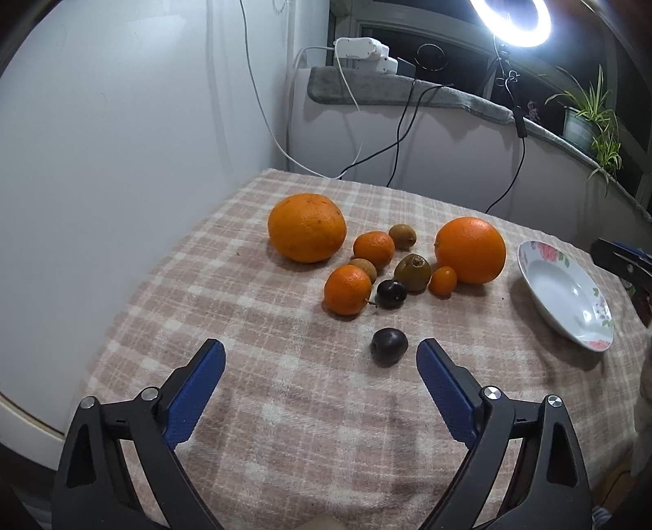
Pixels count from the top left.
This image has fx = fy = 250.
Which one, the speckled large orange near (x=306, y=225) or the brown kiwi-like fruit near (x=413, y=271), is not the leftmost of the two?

The brown kiwi-like fruit.

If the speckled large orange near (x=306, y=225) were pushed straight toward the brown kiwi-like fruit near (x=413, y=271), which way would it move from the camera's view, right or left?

Right.

